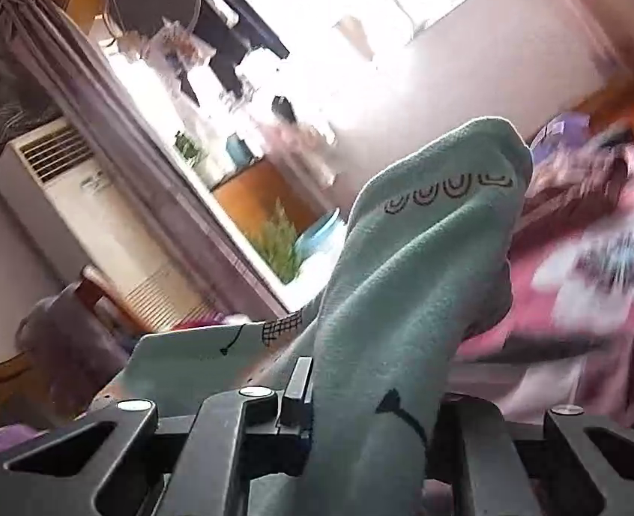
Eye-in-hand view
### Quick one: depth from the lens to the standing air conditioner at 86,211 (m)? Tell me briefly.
2.22 metres or so.

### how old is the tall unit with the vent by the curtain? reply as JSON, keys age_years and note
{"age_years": null, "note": "can't tell its age from a photo"}

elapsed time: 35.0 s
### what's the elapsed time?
35.0 s

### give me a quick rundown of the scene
The view is tilted, with dark gripper parts along the bottom and pale green fabric with small dark printed designs right in front of them. Behind are a bright window area with hanging items and greenery, a curtain, and a tall vented unit on the left. Pink floral bedding is on the right.

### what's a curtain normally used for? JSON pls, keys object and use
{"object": "curtain", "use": "blocking light and giving privacy at a window or opening"}

